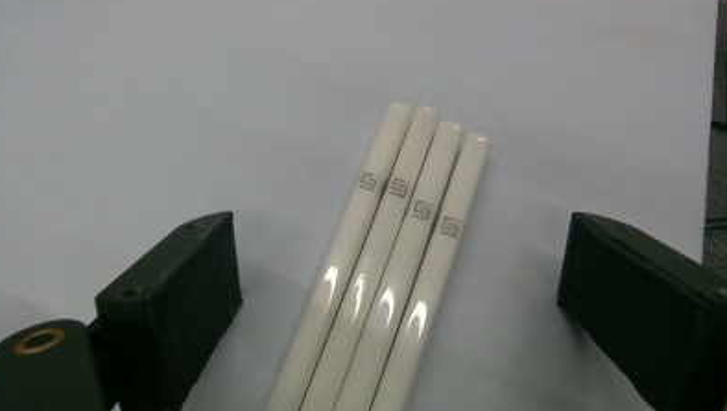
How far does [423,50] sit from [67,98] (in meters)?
0.120

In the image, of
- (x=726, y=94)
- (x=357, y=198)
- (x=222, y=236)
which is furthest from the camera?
(x=726, y=94)

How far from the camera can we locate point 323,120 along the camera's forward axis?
12.7 centimetres

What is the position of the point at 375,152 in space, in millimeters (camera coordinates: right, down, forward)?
(3, -15, 113)

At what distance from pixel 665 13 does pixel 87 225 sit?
0.209 metres

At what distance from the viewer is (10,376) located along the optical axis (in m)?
0.051

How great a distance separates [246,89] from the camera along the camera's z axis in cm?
13.3

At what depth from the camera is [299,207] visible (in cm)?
11.2

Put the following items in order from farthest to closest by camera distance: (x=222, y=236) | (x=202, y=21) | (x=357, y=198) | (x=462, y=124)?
(x=202, y=21), (x=462, y=124), (x=357, y=198), (x=222, y=236)

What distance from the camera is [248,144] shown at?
122 millimetres

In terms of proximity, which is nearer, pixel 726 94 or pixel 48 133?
pixel 48 133

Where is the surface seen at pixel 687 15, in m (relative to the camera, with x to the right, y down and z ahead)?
(0.122, -0.072, 0.150)

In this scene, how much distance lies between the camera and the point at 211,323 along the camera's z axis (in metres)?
0.075

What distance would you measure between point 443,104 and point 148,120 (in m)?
0.094

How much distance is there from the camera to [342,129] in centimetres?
12.5

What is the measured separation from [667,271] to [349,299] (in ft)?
0.201

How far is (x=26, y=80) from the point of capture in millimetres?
135

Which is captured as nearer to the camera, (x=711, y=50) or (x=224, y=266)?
(x=224, y=266)

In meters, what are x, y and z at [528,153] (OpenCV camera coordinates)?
(0.050, -0.016, 0.121)

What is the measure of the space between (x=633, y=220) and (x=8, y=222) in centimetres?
17.4

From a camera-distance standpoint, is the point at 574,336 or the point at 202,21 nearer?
the point at 574,336

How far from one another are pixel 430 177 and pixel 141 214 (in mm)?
81

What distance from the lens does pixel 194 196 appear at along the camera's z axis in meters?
0.114
